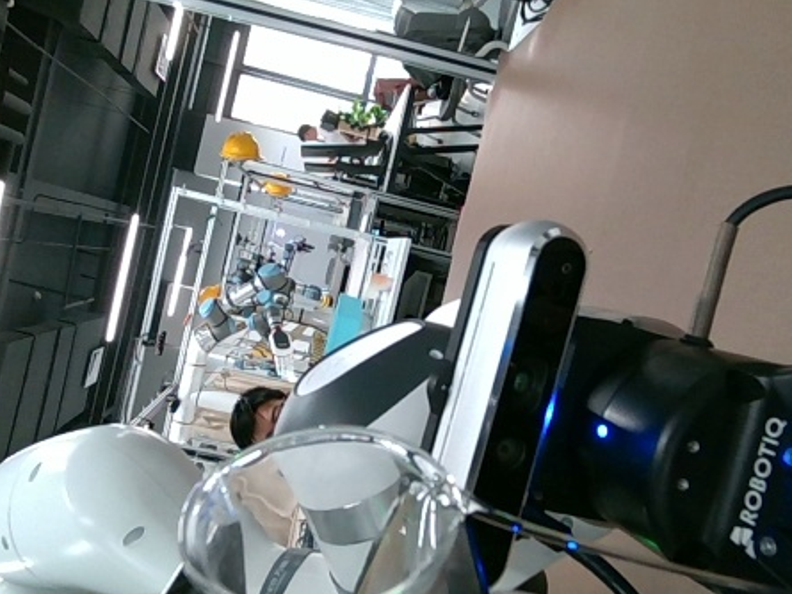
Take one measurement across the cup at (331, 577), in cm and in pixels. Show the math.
True span ≈ 4.5 cm
Opposite edges: (189, 577), (444, 577)
Apparent span = 444 - 189 = 255 px
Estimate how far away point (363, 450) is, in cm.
15.2
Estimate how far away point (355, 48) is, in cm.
143.4
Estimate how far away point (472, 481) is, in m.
0.213
